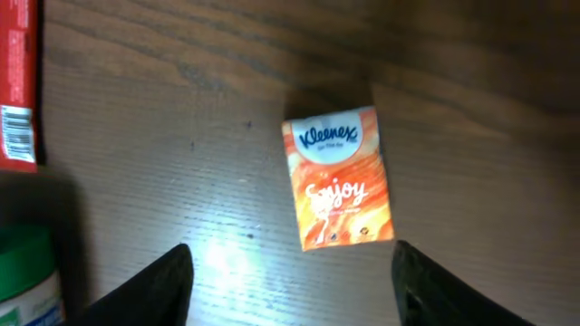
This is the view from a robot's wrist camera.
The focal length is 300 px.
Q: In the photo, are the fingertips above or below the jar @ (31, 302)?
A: above
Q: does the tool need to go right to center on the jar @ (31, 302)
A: no
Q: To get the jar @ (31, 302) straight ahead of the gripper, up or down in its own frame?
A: down
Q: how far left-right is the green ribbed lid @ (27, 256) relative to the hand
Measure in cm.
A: left 14.0 centimeters
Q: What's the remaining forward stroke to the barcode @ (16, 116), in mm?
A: 94 millimeters
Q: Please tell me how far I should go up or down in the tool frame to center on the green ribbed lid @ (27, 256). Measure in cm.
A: down 4.1 centimeters
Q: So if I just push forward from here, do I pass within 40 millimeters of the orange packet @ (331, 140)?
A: yes
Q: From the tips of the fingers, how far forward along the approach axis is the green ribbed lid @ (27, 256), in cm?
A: 4.9 centimeters
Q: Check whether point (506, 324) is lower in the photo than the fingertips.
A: yes
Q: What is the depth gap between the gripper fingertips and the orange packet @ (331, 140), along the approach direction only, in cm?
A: 7.3 centimeters
